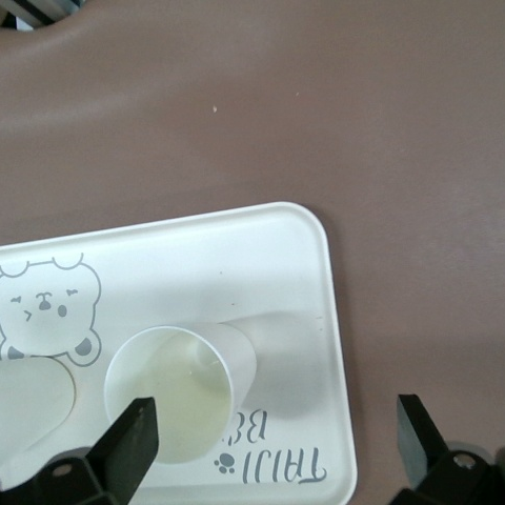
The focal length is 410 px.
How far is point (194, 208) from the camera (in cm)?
31.5
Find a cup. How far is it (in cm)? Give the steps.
Pixel: (17, 399)
Opposite edges: (19, 359), (19, 452)
Apparent span = 452 - 359 = 93 px
Real span ≈ 6.3 cm
Depth = focal length · real span / apparent span = 410 · 6.3 / 93 = 27.8 cm
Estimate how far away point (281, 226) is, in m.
0.300
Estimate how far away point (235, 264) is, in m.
0.306
